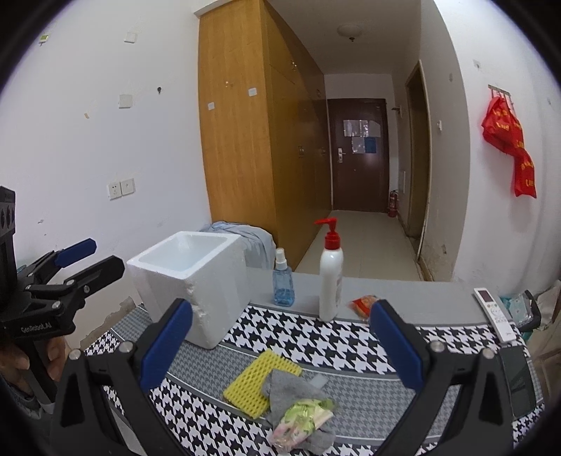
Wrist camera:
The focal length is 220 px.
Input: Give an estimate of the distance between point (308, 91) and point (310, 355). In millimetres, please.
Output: Best guess: 2702 millimetres.
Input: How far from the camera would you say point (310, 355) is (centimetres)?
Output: Maybe 32.2 centimetres.
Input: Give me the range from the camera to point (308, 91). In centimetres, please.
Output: Roughly 214.0 centimetres.
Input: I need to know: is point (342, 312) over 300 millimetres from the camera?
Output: yes
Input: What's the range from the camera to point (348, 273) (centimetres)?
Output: Around 190.6 centimetres.
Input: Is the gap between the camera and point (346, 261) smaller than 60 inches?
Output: no
